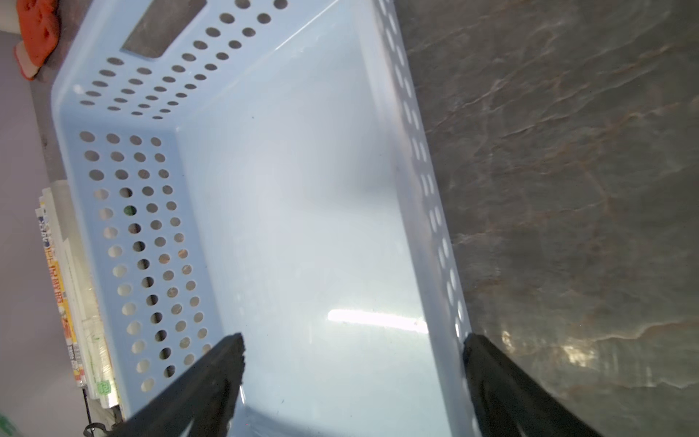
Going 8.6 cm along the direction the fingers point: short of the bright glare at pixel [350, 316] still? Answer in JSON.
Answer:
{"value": false}
